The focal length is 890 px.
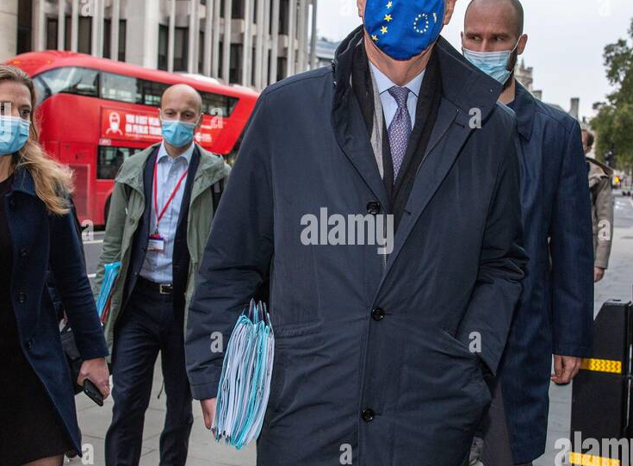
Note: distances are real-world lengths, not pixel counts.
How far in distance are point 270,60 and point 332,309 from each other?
49269mm

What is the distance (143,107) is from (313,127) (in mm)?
20638

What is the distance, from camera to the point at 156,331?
4313mm

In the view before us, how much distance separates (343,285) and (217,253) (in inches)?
14.4

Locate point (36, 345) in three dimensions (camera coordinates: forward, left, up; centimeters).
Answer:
(307, 96, -39)

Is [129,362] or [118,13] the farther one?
[118,13]

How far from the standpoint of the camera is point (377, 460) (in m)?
2.10

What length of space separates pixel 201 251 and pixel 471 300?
90.2 inches

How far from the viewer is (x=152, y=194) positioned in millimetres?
4418

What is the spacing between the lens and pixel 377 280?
2136mm

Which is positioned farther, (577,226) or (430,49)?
(577,226)

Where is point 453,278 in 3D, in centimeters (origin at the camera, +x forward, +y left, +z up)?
(220, -34, -11)

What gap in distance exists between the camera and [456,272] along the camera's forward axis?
221 cm

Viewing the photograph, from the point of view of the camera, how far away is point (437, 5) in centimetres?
233

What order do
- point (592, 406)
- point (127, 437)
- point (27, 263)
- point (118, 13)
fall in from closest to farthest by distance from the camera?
1. point (27, 263)
2. point (127, 437)
3. point (592, 406)
4. point (118, 13)

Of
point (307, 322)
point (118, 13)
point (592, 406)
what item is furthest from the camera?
point (118, 13)

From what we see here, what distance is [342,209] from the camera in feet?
7.15

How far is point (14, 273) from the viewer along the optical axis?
304cm

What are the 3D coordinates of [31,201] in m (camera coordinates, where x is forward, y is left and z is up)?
(3.16, 1.00, 0.11)

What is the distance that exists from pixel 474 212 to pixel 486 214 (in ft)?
0.19

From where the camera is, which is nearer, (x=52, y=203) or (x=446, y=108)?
(x=446, y=108)

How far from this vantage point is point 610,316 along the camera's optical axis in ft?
16.8

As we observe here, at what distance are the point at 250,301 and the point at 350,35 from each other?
772 mm
